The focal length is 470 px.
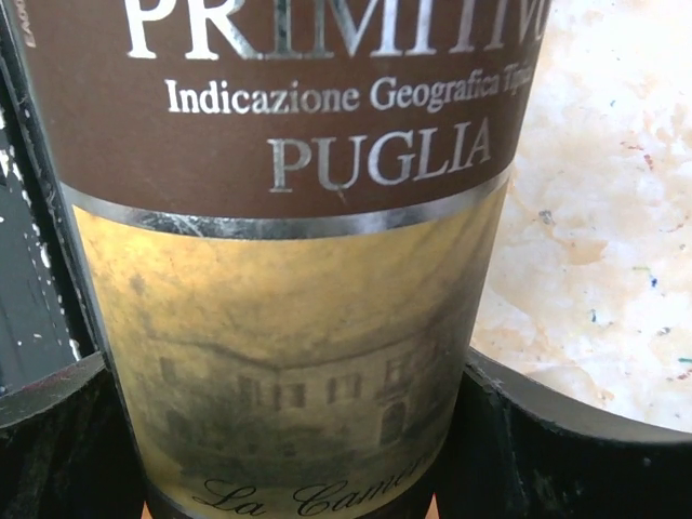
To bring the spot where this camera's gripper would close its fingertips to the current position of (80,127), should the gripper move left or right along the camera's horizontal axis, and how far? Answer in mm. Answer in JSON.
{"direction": "left", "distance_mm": 17}

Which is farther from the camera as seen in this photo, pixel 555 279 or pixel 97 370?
pixel 555 279

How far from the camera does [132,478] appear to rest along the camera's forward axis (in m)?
0.099

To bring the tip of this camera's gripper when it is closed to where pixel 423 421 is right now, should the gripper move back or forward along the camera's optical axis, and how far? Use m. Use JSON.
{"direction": "back", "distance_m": 0.063}

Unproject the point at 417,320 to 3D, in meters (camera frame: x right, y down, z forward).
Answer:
(0.011, 0.009, 0.072)

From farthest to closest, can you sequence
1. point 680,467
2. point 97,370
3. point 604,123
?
point 604,123
point 97,370
point 680,467

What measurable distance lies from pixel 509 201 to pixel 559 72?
0.071 meters

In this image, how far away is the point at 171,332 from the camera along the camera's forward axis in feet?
0.213

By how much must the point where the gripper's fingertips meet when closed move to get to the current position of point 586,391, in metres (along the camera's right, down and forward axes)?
(0.145, 0.049, 0.111)

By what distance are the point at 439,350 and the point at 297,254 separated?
33 millimetres

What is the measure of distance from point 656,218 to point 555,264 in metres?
0.054

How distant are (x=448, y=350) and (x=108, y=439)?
0.225ft

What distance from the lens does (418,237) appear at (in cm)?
6.5

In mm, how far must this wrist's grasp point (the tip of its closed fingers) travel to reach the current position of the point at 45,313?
219

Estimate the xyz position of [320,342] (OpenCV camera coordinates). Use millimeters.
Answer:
(-4, 12, 66)

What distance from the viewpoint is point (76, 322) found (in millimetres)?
280

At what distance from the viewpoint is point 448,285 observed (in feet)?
0.239

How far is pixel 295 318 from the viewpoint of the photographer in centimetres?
6.3

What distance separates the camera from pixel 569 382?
25.9cm

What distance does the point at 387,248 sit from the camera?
6.3 cm

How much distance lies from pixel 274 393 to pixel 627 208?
0.807ft

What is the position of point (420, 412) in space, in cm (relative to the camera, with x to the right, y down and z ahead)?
(1.3, 2.7, 8.3)

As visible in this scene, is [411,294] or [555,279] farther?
[555,279]

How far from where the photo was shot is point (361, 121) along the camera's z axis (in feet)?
0.179

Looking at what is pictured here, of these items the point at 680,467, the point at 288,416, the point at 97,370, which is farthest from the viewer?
the point at 97,370

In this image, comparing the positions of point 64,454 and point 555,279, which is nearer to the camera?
point 64,454

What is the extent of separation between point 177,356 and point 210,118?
0.035 m
